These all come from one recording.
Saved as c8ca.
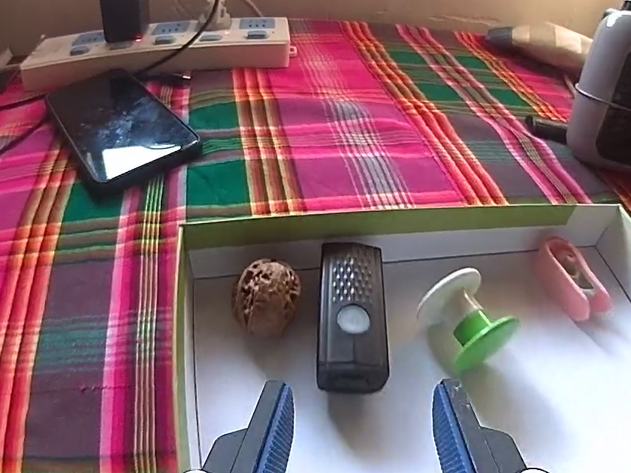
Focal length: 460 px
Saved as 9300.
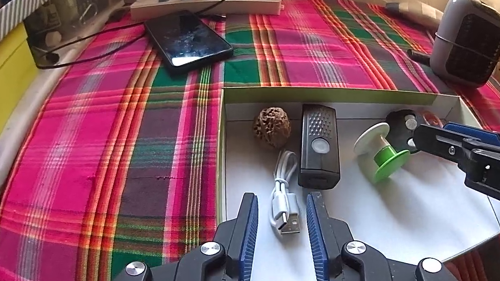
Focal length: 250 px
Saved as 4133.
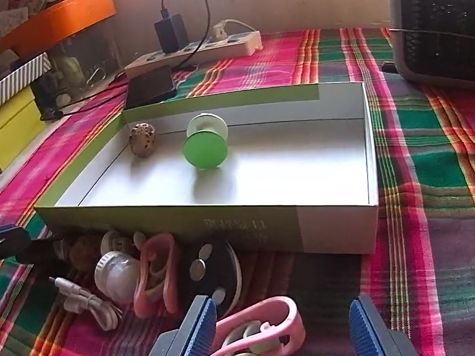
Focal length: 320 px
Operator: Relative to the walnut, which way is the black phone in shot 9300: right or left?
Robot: left
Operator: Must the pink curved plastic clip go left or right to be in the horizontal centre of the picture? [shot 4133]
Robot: right
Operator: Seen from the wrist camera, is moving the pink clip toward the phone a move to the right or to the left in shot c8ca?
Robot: left
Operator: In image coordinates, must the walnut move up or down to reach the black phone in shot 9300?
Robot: up
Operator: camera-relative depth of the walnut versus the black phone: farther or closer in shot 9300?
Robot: closer
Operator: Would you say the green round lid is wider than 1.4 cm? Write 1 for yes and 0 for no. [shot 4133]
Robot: 1
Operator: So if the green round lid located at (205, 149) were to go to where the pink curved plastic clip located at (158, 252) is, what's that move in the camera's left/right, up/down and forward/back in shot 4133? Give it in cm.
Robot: 1.3 to the left, 7.1 down, 5.9 back
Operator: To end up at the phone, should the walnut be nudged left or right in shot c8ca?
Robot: left
